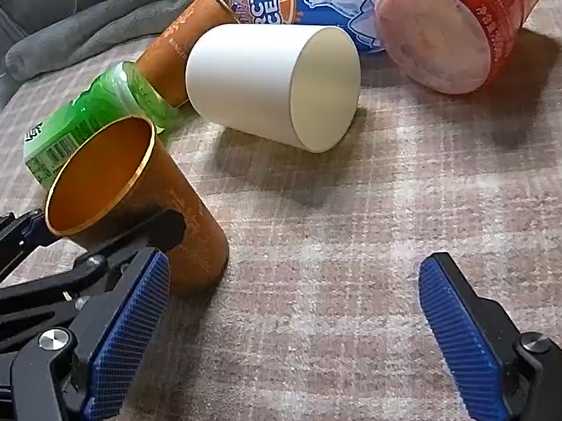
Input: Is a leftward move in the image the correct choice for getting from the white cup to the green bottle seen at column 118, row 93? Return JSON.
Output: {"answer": "yes"}
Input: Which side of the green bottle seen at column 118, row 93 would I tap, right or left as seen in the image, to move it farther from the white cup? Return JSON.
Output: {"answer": "right"}
